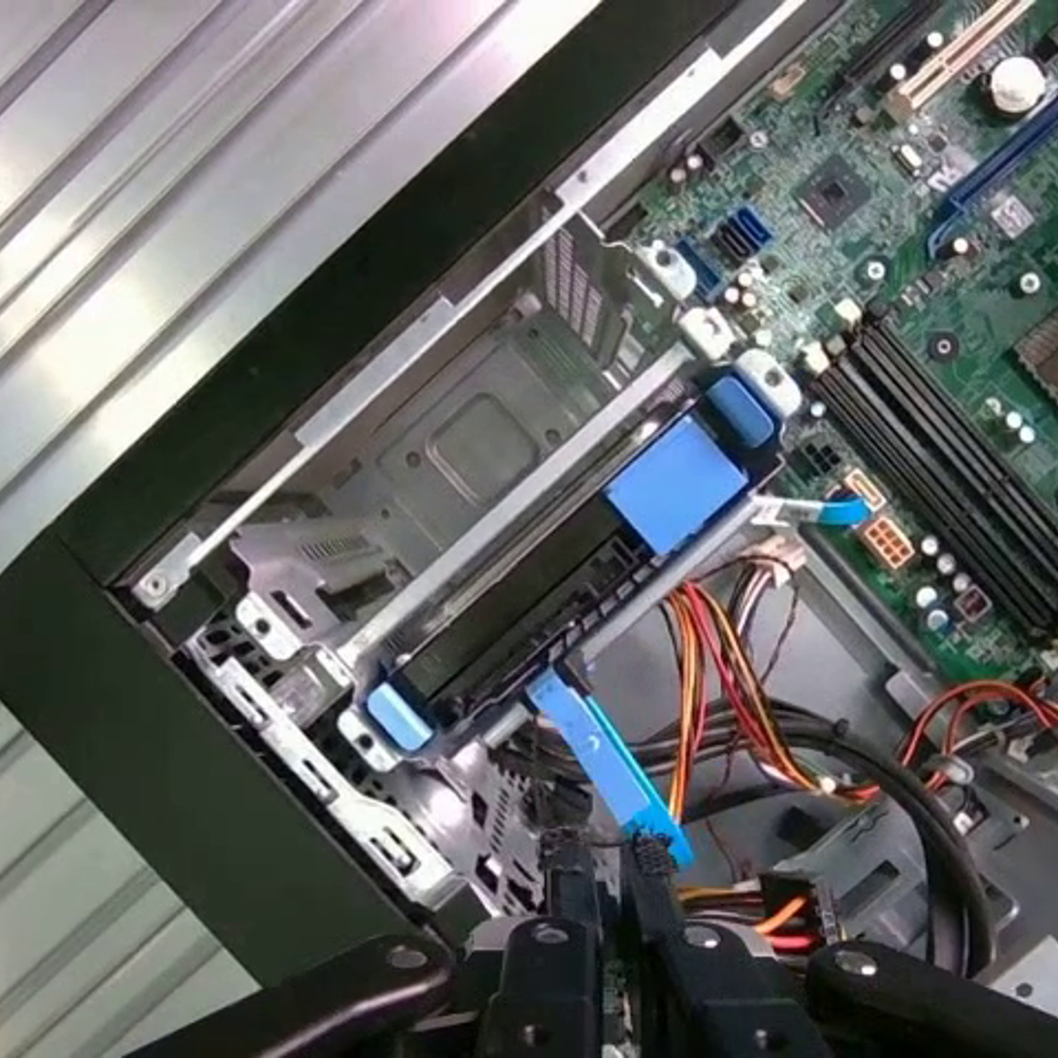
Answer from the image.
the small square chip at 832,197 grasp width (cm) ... 2.3
